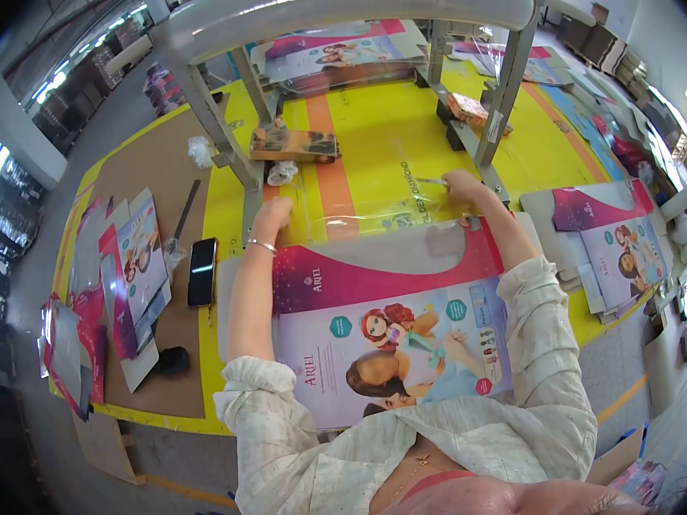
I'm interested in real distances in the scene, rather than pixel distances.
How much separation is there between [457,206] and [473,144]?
0.166 metres

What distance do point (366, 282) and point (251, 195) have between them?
318mm

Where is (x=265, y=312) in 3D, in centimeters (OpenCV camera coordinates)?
(-10.7, 7.5, 34.8)

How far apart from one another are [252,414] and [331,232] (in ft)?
1.284

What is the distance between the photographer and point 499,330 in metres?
0.374

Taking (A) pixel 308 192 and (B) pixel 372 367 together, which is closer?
(B) pixel 372 367

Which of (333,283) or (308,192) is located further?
(308,192)

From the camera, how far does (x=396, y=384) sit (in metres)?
0.369

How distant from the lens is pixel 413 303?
415mm

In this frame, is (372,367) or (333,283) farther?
(333,283)

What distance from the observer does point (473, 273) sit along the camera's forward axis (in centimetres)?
41.2

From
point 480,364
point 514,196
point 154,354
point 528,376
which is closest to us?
point 528,376

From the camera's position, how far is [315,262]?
462 mm

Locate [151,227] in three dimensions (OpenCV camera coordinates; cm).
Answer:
(-56.0, -8.4, 62.2)

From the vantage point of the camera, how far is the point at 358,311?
424 mm

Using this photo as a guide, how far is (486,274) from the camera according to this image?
1.337ft

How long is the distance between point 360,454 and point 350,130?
71.9 cm

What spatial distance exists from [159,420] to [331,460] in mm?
499

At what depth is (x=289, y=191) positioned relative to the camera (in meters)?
0.613

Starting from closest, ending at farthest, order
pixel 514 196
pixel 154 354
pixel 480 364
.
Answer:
pixel 480 364 < pixel 154 354 < pixel 514 196

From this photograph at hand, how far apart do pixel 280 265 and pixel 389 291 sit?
195mm

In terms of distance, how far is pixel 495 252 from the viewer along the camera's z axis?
0.422 meters

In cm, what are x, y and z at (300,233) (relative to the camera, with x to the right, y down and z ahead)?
(-8.9, -5.0, 55.3)
